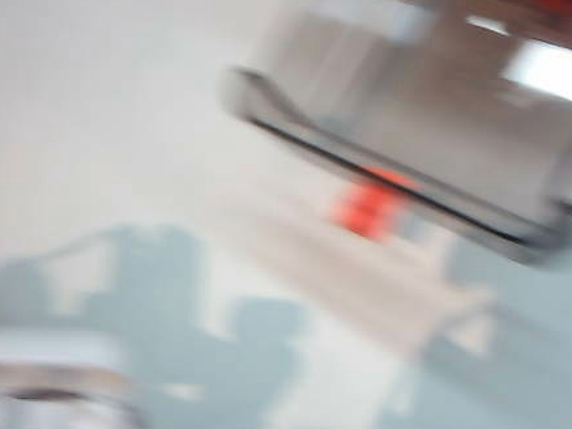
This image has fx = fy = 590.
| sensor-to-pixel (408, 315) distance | 26 centimeters |
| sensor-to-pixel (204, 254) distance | 32 centimeters |
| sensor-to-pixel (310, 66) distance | 33 centimeters |
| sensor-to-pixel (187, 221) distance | 33 centimeters |
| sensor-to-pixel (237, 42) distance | 36 centimeters |
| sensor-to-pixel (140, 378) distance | 31 centimeters |
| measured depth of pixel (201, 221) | 32 centimeters |
